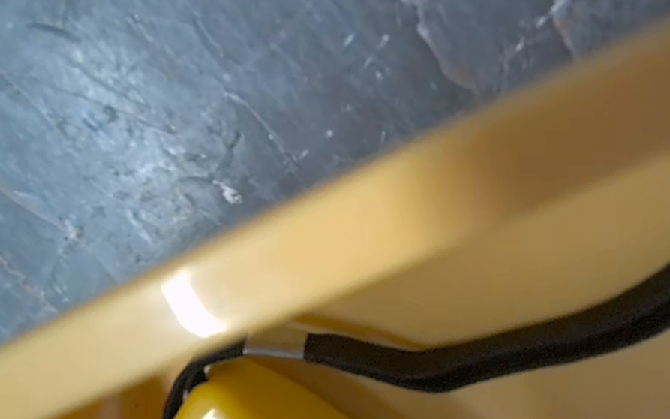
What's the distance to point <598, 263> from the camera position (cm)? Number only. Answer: 8.9
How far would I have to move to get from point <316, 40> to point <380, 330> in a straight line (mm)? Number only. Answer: 51
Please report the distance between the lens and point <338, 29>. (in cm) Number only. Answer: 9.0
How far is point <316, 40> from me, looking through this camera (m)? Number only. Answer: 0.091
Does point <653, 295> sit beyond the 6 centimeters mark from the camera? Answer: yes
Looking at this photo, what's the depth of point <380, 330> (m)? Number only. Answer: 0.098
